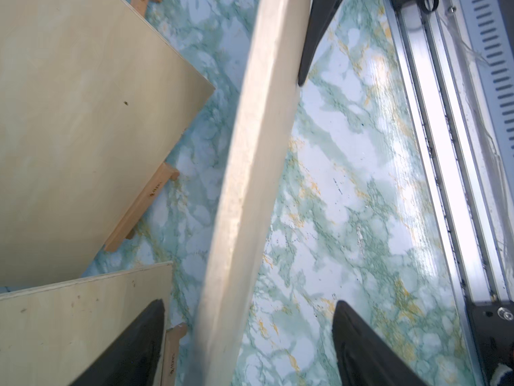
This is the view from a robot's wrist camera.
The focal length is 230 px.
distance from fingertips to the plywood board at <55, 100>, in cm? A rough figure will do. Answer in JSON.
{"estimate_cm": 33}

